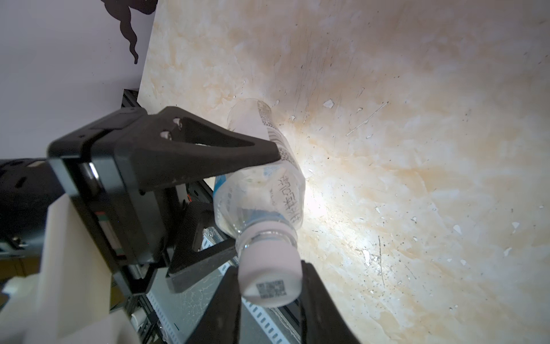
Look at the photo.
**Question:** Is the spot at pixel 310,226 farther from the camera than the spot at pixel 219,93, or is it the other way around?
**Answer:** the spot at pixel 219,93

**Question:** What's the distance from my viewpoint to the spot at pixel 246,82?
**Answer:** 12.9 inches

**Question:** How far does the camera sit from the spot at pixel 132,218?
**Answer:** 3.8 inches

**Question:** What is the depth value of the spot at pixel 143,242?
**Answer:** 4.1 inches

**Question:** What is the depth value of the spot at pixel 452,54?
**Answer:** 7.7 inches

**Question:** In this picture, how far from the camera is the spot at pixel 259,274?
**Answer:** 3.1 inches

